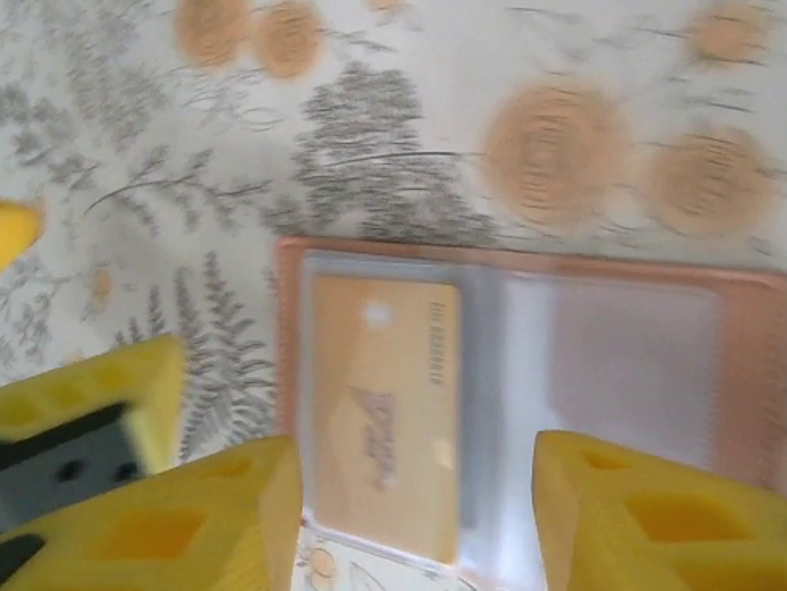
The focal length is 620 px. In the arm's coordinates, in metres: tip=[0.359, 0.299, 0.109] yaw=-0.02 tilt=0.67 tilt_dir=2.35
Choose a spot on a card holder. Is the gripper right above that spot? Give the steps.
Card holder: at (428, 358)
Where the gripper would land: (579, 354)
Error right in the image ≈ -0.049 m
Error up in the image ≈ -0.005 m
Image right, in the arm's axes = (cos(yaw), sin(yaw)) = (cos(-0.02), sin(-0.02)) = (1.000, -0.020)
Image up, in the arm's axes = (-sin(yaw), cos(yaw)) = (0.020, 1.000)
Move = error right × image right + error up × image up = -0.049 × (1.000, -0.020) + (-0.005) × (0.020, 1.000) = (-0.049, -0.004) m
Target = tip + move = (0.359, 0.299) + (-0.049, -0.004) = (0.310, 0.295) m
Distance to move = √((-0.049)² + (-0.004)²) = 0.049 m
Lined up (within 0.02 m)? 0.049 ≥ 0.02, so no
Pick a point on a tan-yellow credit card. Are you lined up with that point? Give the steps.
Tan-yellow credit card: at (385, 346)
Where the gripper would land: (579, 354)
Error right in the image ≈ -0.065 m
Error up in the image ≈ -0.002 m
Image right, in the arm's axes = (cos(yaw), sin(yaw)) = (cos(-0.02), sin(-0.02)) = (1.000, -0.020)
Image up, in the arm's axes = (-sin(yaw), cos(yaw)) = (0.020, 1.000)
Move = error right × image right + error up × image up = -0.065 × (1.000, -0.020) + (-0.002) × (0.020, 1.000) = (-0.065, -0.001) m
Target = tip + move = (0.359, 0.299) + (-0.065, -0.001) = (0.294, 0.298) m
Distance to move = √((-0.065)² + (-0.001)²) = 0.065 m
Lined up (within 0.02 m)? 0.065 ≥ 0.02, so no
